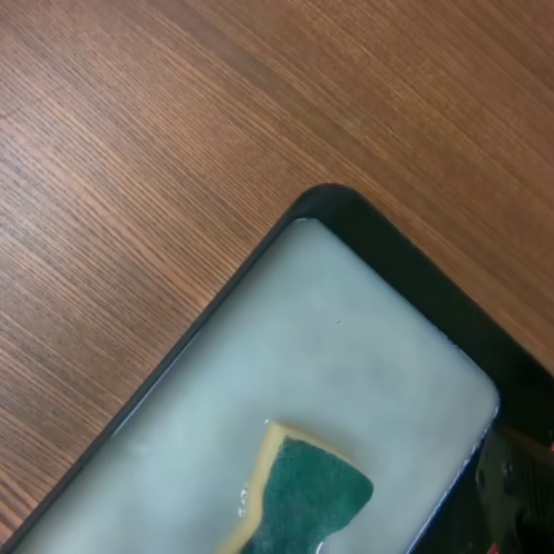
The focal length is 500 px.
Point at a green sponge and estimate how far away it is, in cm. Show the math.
Location: (311, 491)
Opposite edges: (250, 487), (344, 524)
Apparent size = sqrt((344 - 250)**2 + (524 - 487)**2) = 101 px
Actual size ~ 4.9 cm
Depth = focal length * actual size / apparent size = 500 * 4.9 / 101 = 24.3 cm
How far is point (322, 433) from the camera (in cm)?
27.6
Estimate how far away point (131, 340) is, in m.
0.265
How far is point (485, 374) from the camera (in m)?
0.300
